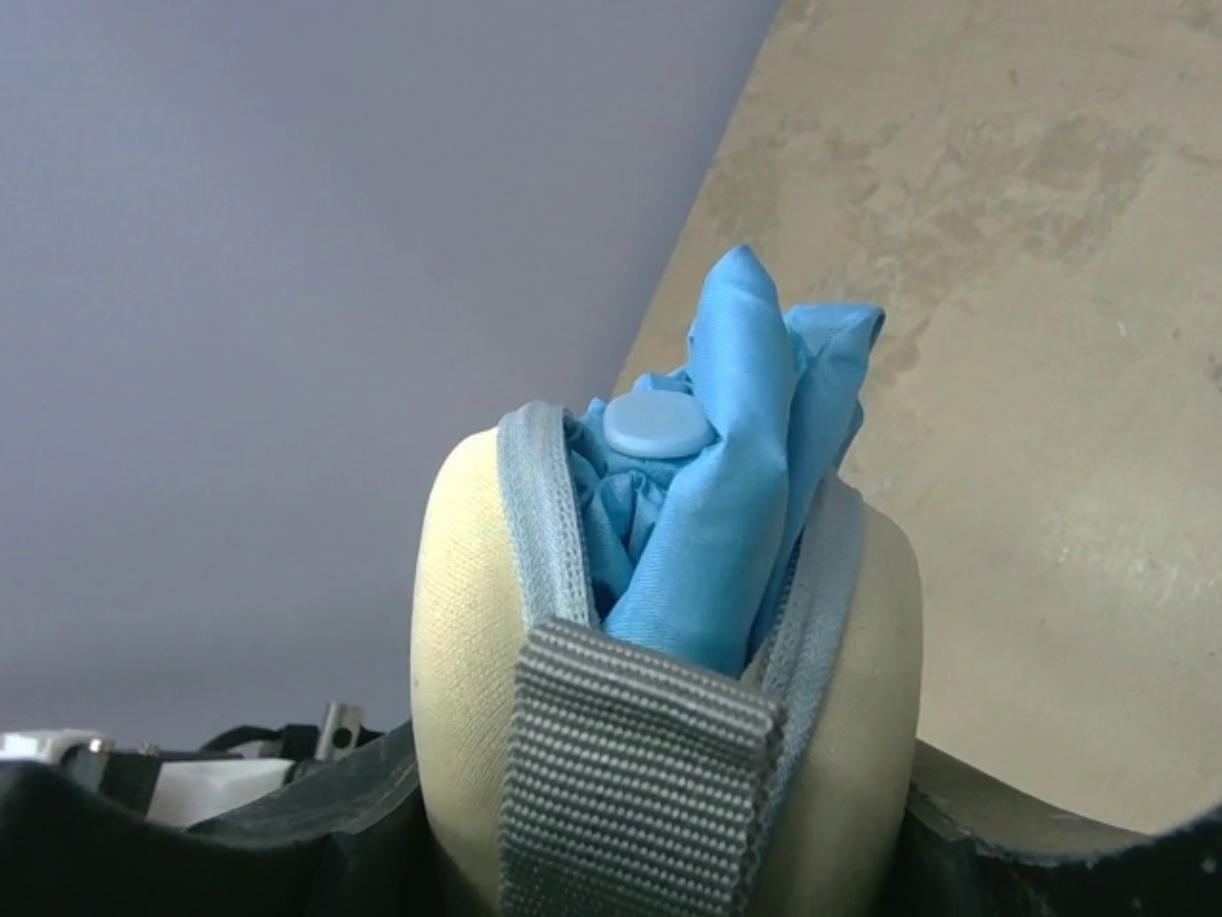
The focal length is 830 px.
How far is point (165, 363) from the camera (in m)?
0.603
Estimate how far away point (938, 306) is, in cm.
51.3
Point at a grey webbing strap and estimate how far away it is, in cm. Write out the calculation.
Location: (644, 744)
Opposite edges: (508, 764), (766, 794)
Apparent span = √((766 - 508)² + (794 - 764)²) = 260 px
True span ≈ 2.5 cm
Distance from the camera = focal length × true span / apparent span = 830 × 2.5 / 260 = 8.0 cm
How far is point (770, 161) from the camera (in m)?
0.680
